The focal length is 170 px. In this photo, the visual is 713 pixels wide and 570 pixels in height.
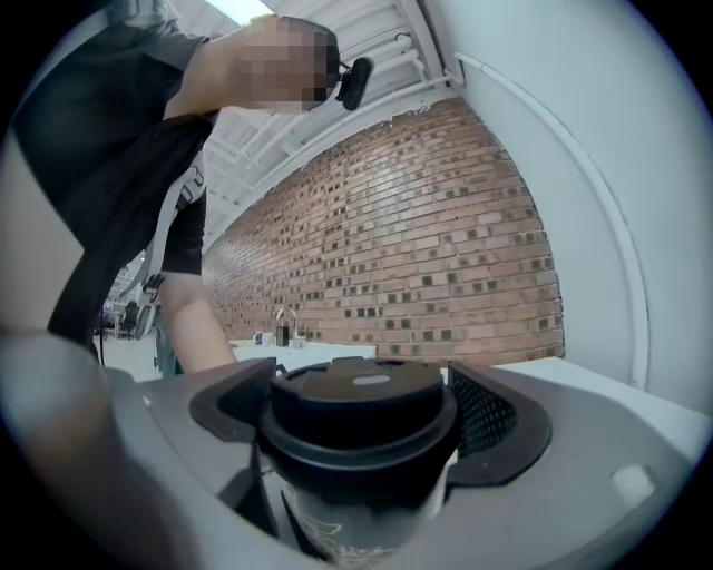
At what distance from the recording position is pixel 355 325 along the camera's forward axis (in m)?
0.858

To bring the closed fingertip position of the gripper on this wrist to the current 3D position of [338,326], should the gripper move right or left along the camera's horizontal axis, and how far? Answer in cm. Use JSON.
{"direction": "left", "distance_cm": 12.3}

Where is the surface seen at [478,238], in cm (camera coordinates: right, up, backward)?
(50.6, 18.3, -63.7)

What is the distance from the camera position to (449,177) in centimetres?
73.7

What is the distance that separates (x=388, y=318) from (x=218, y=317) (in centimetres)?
239.6

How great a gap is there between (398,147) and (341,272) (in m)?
0.900

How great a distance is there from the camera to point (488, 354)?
54.5 cm

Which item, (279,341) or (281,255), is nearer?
(279,341)

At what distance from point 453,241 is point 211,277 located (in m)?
3.522

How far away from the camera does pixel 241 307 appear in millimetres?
1551

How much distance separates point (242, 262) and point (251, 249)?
230 mm

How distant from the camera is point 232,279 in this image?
1.804 m

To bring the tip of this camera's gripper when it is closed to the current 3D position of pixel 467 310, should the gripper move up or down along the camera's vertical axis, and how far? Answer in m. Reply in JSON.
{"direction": "down", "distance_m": 0.066}

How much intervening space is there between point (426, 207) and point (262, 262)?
4.715 ft

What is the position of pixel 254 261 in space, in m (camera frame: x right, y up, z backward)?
(-1.090, 0.203, -1.549)

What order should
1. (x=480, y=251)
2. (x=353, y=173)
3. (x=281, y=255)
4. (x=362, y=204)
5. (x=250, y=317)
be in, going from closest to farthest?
1. (x=480, y=251)
2. (x=362, y=204)
3. (x=353, y=173)
4. (x=281, y=255)
5. (x=250, y=317)

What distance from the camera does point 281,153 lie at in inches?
66.28

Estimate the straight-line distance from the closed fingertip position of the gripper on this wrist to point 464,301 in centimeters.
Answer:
67.9

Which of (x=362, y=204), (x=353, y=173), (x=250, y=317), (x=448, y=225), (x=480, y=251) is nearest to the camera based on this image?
(x=480, y=251)

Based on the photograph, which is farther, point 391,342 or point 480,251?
point 391,342

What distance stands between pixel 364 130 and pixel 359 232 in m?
0.972

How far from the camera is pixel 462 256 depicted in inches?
26.05

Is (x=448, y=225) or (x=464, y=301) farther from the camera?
(x=448, y=225)

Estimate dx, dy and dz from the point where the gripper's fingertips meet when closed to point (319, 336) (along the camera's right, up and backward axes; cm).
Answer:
(-24.6, -28.0, -85.7)

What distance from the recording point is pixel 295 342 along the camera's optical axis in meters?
0.952

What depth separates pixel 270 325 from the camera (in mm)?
1229

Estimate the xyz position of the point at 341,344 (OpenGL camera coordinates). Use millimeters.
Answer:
(-109, -345, -879)
